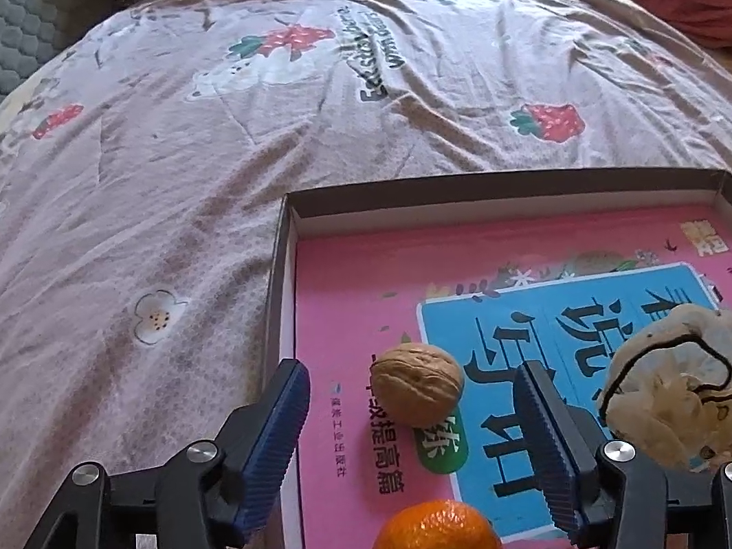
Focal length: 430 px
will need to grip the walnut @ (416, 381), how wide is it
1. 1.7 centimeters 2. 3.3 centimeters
2. 3.3 centimeters
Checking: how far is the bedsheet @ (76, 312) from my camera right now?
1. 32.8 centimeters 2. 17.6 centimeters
2. 17.6 centimeters
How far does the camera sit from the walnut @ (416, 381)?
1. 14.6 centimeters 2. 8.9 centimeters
1. 14.6 centimeters
